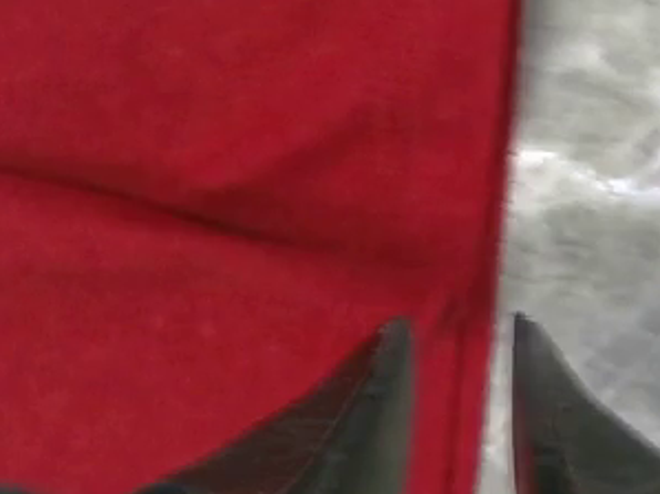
Prompt: Verify: the spot at pixel (575, 404) has smaller depth from the camera than the spot at pixel (559, 342). Write 1 for yes and 0 for no.
Response: 1

Prompt: does the spot at pixel (76, 120) exceed 0.1 m in distance from the camera
Write 1 for yes and 0 for no.
Response: 1

Prompt: I want to know how far the spot at pixel (98, 199) is from the camera. (in meters)
Response: ~0.211 m

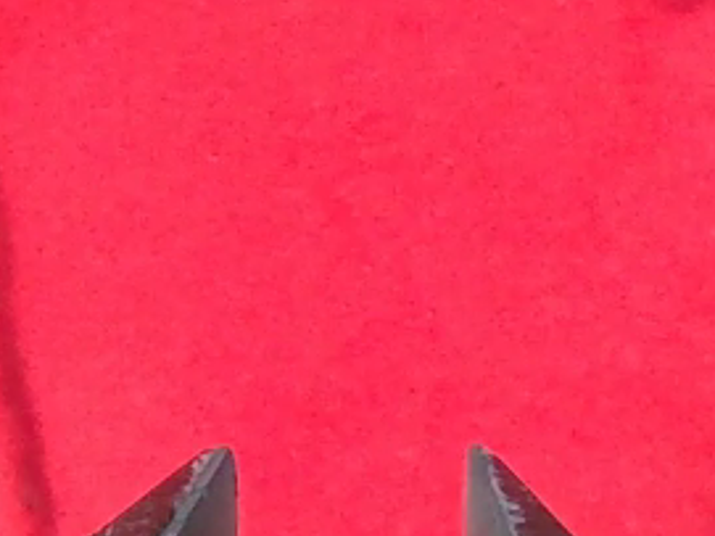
Prompt: does the spot at pixel (62, 141) exceed 0.16 m in distance from the camera
Write 1 for yes and 0 for no.
Response: 1

Prompt: I want to know how far the spot at pixel (383, 93) is from the camera. (in meters)
Response: ~0.286 m

